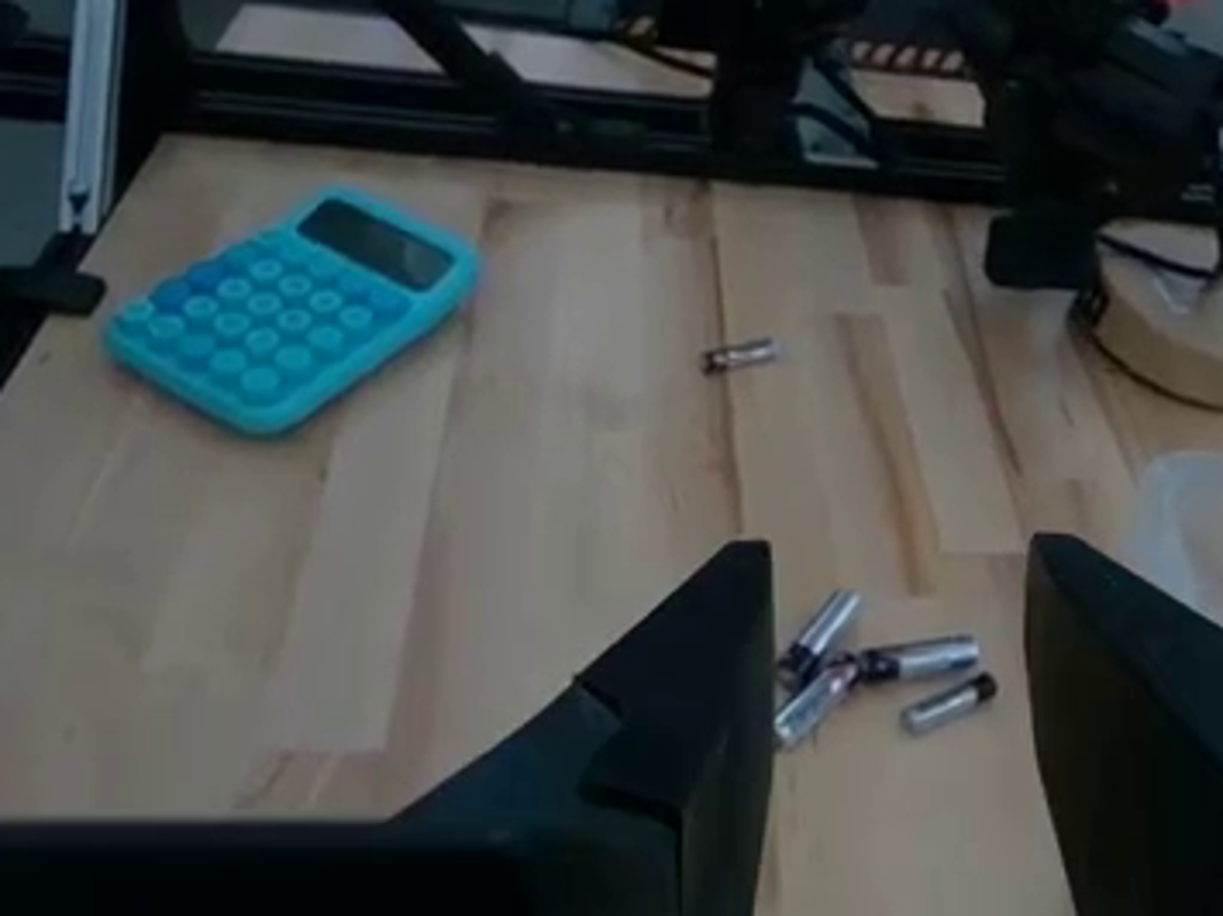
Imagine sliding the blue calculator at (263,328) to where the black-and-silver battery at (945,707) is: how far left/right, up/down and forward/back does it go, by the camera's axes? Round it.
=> 31 cm right, 15 cm down and 7 cm back.
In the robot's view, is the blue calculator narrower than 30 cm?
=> Yes.
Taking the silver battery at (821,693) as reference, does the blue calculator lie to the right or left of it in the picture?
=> Left.
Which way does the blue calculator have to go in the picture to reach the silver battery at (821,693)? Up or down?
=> Down.
